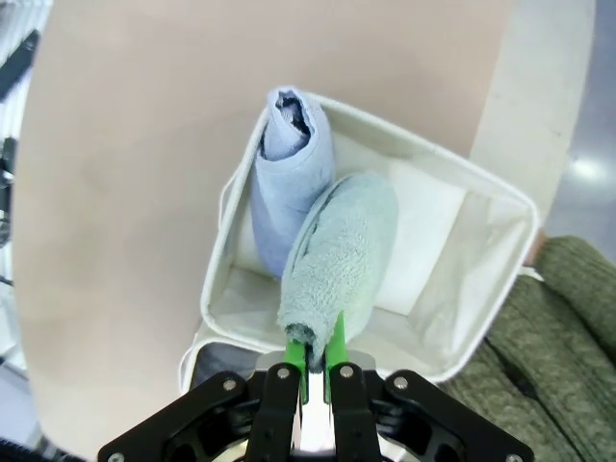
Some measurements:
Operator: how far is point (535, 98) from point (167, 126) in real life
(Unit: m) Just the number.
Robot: 1.505
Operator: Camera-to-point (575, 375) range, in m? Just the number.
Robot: 0.329
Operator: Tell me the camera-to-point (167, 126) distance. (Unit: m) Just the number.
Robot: 0.371
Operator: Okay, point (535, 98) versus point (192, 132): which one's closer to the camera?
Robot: point (192, 132)
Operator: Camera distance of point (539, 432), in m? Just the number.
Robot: 0.310
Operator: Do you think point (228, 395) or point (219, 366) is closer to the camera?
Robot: point (228, 395)
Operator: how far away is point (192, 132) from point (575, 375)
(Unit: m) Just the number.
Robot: 0.561
